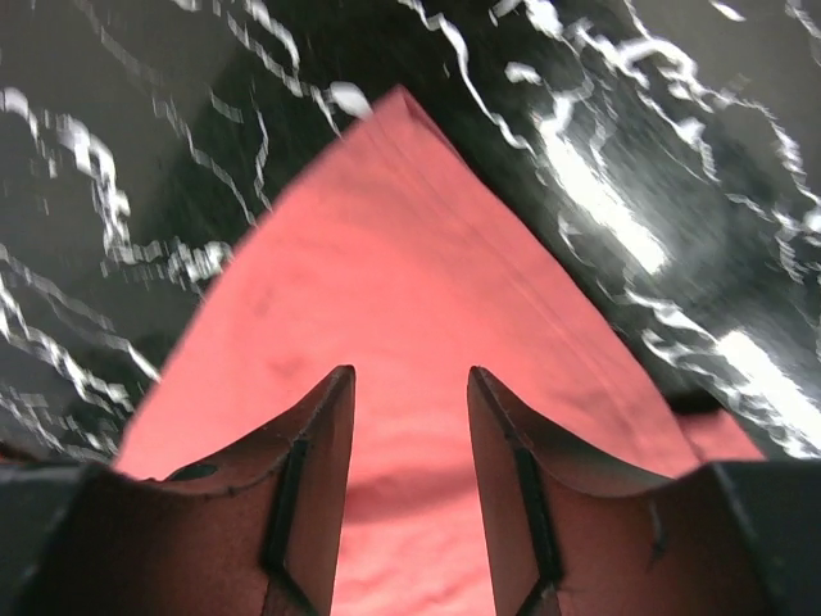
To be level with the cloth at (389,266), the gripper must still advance 9 centimetres.
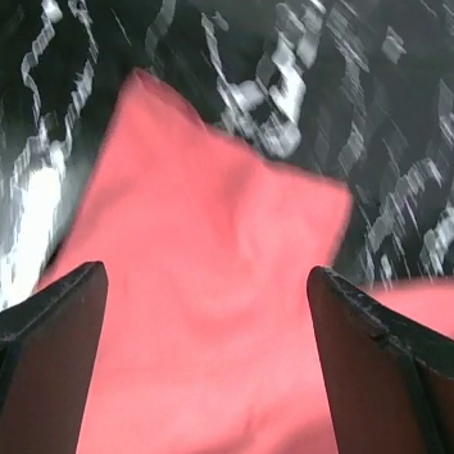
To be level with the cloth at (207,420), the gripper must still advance 3 centimetres.
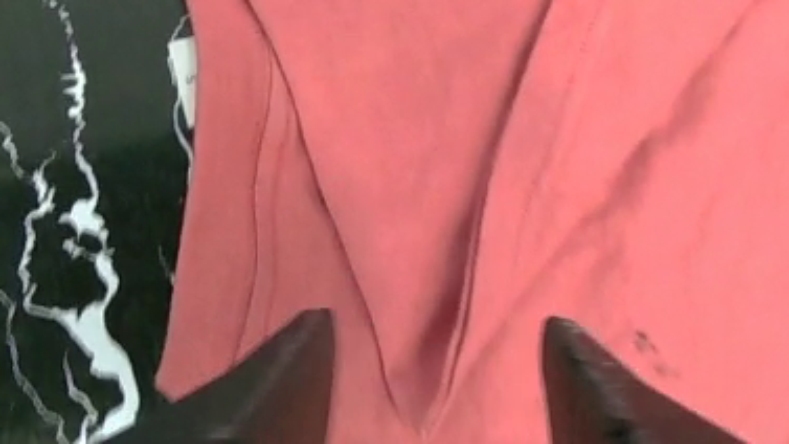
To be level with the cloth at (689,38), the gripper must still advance 14 centimetres.
